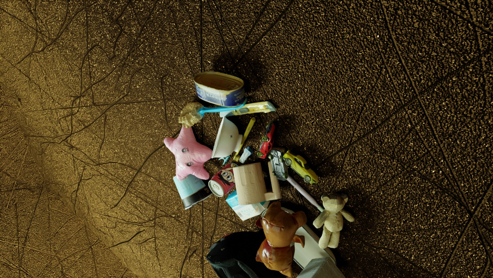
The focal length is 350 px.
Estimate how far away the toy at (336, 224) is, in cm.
86.3
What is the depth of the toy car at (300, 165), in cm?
85.8
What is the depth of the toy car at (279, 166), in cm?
90.7
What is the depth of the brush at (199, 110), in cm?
96.3
